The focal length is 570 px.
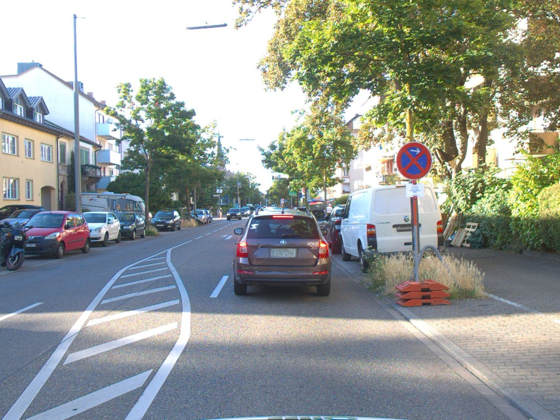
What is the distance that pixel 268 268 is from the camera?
9045 millimetres

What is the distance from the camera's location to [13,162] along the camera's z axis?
4067cm

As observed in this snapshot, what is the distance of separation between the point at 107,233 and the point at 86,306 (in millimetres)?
16883

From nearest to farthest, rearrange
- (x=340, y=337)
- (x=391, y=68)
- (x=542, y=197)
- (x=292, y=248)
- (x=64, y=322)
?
1. (x=340, y=337)
2. (x=64, y=322)
3. (x=292, y=248)
4. (x=391, y=68)
5. (x=542, y=197)

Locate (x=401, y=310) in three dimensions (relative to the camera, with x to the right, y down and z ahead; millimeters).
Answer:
(1868, 1477, 8698)

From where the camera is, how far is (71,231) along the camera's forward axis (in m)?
19.8

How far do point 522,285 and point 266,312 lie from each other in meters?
5.02

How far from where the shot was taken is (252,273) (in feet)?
29.9

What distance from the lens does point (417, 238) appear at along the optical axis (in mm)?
10884

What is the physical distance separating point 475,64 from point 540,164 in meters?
5.74

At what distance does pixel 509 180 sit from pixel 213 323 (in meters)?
12.7

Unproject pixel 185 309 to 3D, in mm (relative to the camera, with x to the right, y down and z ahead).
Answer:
(-1440, 1449, 8603)

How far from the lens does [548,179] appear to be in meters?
14.6

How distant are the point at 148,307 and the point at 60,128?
49175mm

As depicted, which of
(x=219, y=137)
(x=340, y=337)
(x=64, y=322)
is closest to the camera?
(x=340, y=337)

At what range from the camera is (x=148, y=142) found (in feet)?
123

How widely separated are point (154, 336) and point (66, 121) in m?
58.3

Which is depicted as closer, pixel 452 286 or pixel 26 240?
pixel 452 286

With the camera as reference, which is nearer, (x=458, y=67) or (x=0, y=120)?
(x=458, y=67)

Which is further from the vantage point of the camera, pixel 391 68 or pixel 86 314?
pixel 391 68

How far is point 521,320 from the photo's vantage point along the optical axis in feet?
24.6

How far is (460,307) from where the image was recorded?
8.66 metres

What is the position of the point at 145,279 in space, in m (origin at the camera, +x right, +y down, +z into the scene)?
(-2.96, 1.45, 12.47)
